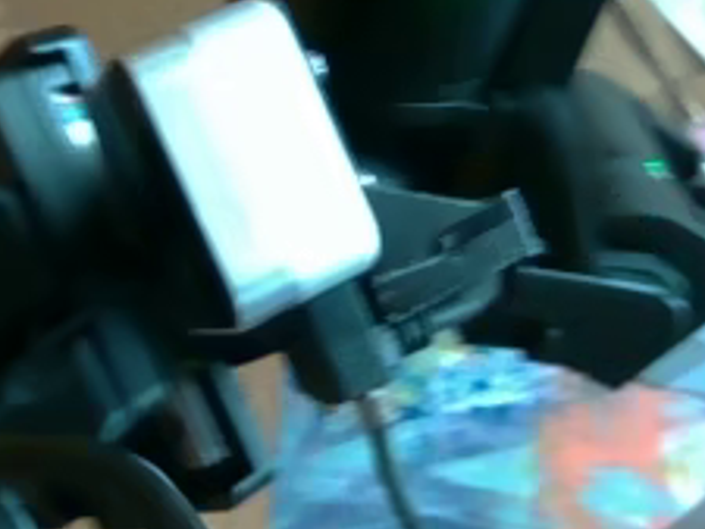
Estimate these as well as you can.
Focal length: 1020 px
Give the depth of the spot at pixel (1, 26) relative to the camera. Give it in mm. Estimated at 888 millimetres.
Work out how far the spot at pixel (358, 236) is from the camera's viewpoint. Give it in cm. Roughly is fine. It's 15 centimetres away.
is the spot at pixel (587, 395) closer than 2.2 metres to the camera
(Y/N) Y
